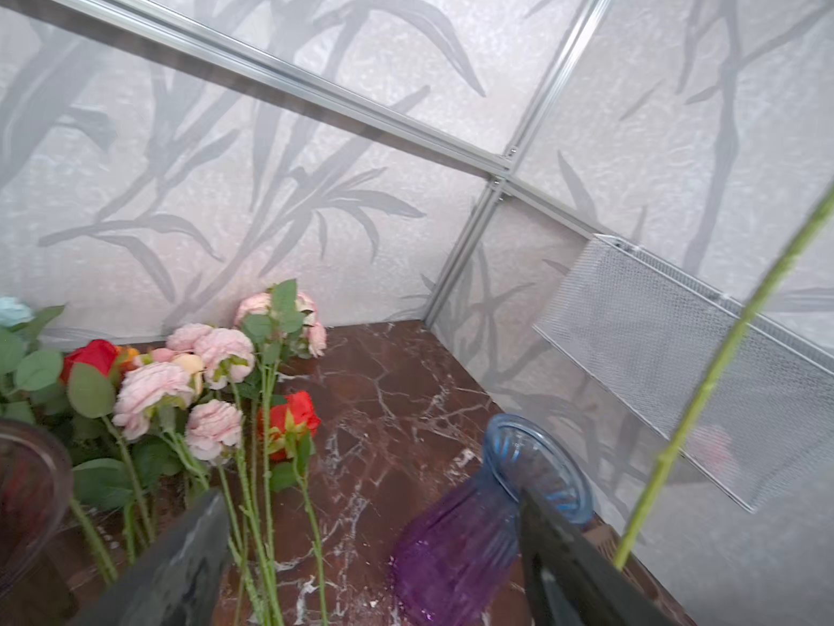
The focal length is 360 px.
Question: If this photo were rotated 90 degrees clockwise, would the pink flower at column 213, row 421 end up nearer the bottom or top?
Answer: Top.

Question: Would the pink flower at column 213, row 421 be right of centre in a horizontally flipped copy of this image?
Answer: Yes.

